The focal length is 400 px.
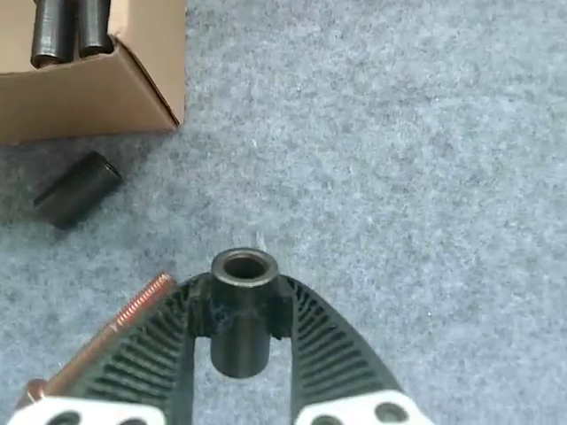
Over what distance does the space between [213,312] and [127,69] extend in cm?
8.6

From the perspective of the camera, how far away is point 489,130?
6.99 inches

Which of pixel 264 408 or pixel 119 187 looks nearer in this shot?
pixel 264 408

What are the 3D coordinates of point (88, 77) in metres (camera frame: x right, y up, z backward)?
(-0.063, 0.043, -0.136)

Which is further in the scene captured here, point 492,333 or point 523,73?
point 523,73

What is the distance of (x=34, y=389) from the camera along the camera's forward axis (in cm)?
14.3

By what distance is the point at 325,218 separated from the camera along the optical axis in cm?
17.3

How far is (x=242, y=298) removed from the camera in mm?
106

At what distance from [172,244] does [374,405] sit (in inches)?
4.67

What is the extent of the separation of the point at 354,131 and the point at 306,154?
0.95 inches

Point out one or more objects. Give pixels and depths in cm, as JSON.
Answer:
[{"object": "sleeve", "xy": [240, 341], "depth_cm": 11.1}]

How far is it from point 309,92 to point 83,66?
0.318ft

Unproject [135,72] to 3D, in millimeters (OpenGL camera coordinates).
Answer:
(-49, 47, -141)

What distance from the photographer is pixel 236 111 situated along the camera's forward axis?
0.188 metres

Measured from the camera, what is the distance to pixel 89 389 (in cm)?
7.8

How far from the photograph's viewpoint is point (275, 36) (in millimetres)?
197

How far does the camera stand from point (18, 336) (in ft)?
0.555
